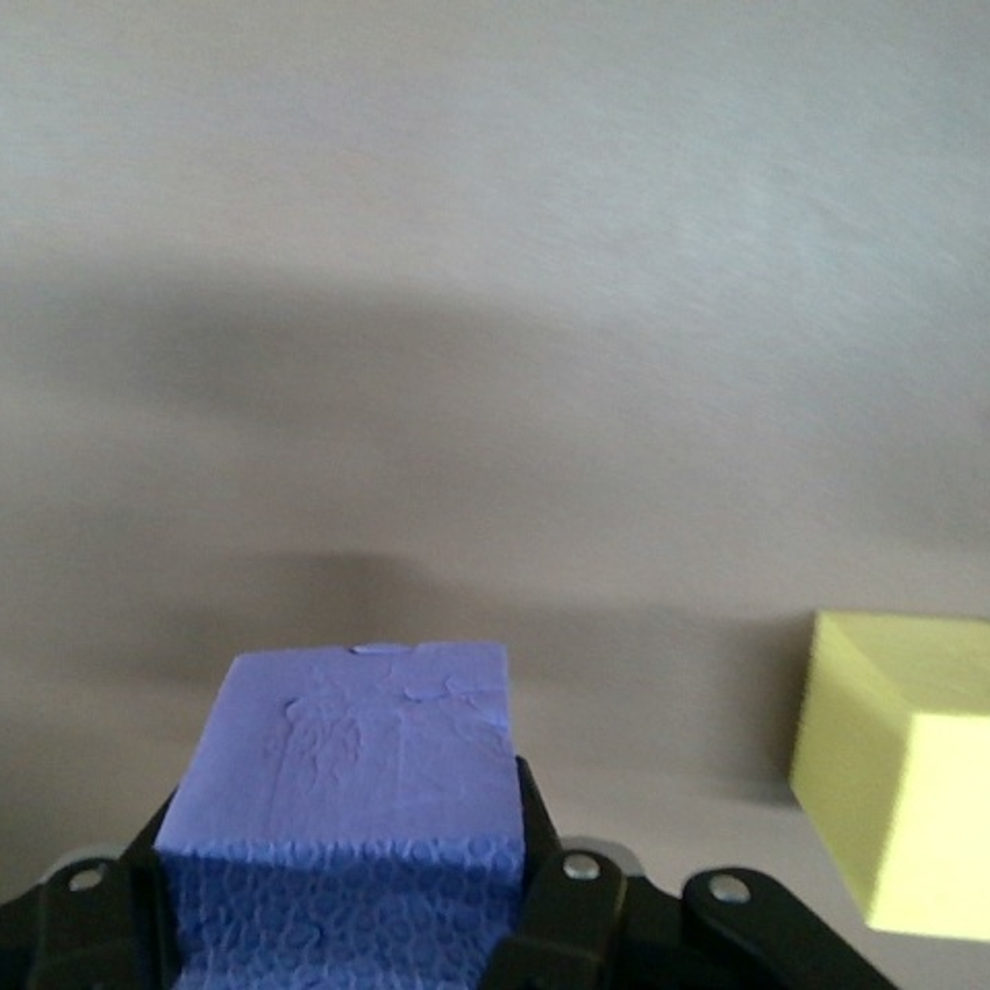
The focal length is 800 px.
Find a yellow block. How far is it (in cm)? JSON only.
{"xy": [933, 737], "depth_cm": 17.9}
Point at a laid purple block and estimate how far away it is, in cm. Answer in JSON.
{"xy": [341, 836], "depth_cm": 11.4}
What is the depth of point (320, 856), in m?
0.11
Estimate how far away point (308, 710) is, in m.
0.14
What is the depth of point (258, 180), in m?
0.22
